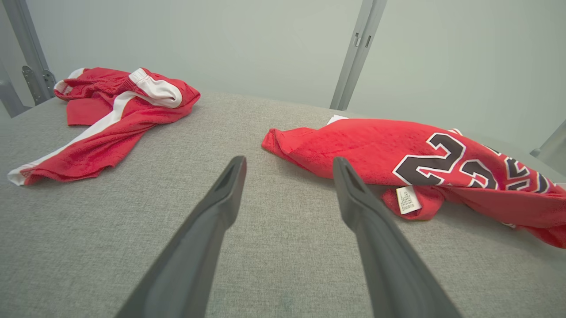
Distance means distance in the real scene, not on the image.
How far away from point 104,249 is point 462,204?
386 mm

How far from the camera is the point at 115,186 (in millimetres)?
207

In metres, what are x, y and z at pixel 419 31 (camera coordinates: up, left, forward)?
(0.385, -0.433, 0.675)

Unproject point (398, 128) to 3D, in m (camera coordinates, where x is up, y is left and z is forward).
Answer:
(0.027, -0.136, 0.257)

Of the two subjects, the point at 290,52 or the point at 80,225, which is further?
the point at 290,52

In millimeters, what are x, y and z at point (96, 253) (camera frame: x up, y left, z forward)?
(-79, 144, 160)

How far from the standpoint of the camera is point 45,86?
2.171 feet

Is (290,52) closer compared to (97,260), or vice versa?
(97,260)

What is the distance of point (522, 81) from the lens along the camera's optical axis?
2.527 ft

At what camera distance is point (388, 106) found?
2.691ft

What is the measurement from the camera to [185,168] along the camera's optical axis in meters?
0.239

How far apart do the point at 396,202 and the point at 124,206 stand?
0.270 meters

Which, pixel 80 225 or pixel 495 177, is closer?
pixel 80 225

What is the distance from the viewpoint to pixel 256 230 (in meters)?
0.197

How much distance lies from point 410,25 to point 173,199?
81.1 centimetres

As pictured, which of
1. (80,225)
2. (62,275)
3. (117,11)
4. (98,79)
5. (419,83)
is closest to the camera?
(62,275)

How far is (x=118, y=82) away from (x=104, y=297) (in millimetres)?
298

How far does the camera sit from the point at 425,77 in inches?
29.93

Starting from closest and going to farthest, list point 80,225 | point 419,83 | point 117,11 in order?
point 80,225 → point 117,11 → point 419,83

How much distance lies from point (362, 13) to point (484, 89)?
1.875 feet

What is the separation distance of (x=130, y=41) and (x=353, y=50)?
700mm

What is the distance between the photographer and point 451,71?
750 millimetres

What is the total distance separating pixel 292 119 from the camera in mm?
380
